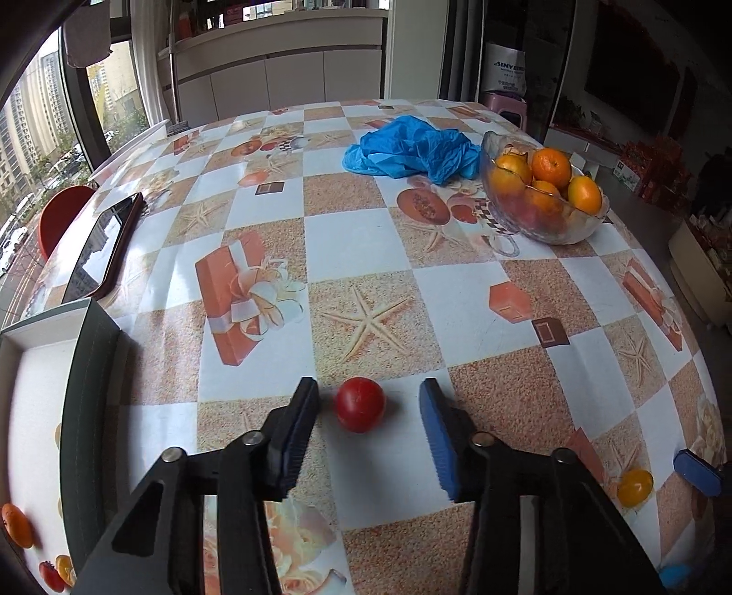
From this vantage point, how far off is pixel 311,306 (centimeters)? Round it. 15 centimeters or so.
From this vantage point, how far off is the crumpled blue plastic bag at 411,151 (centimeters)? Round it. 22 centimeters or so.
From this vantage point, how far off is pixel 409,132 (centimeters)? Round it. 23 centimeters or so.
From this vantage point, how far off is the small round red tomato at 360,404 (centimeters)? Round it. 11 centimeters or so.
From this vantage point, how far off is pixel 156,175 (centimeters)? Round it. 27 centimeters or so.
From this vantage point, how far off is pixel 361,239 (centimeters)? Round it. 19 centimeters or so.
